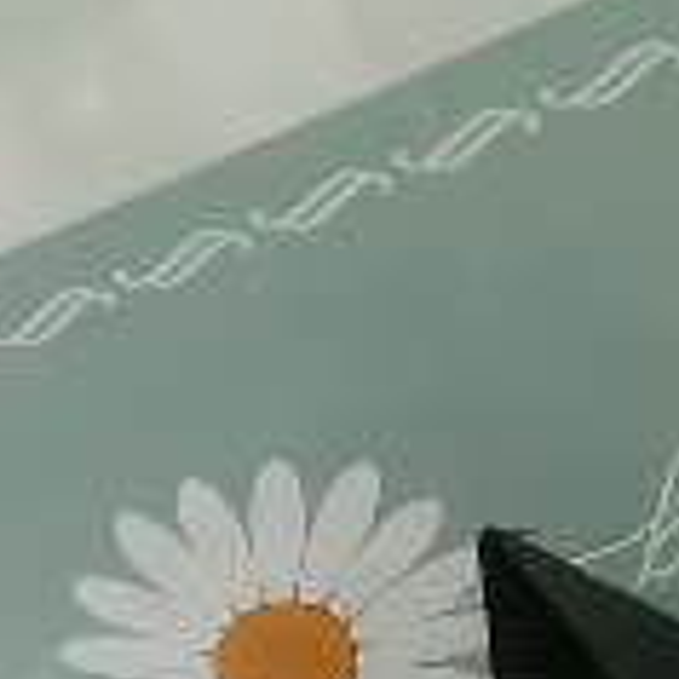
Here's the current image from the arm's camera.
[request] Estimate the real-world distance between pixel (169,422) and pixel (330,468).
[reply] Measured point to point, pixel (169,422) and pixel (330,468) are 4.2 cm apart.
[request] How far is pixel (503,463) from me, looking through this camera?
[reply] The photo places pixel (503,463) at a depth of 34.8 cm.
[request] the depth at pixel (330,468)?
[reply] The camera sees pixel (330,468) at a depth of 34.4 cm.
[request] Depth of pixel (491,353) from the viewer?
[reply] Seen from the camera, pixel (491,353) lies at a depth of 33.5 cm.
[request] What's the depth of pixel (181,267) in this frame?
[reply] Pixel (181,267) is at a depth of 32.0 cm.
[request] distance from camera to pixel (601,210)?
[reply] Looking through the camera, pixel (601,210) is about 32.3 cm away.
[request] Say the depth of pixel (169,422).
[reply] From the viewpoint of this photo, pixel (169,422) is 33.6 cm away.
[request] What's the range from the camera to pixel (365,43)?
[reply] In camera coordinates, pixel (365,43) has a depth of 30.2 cm.
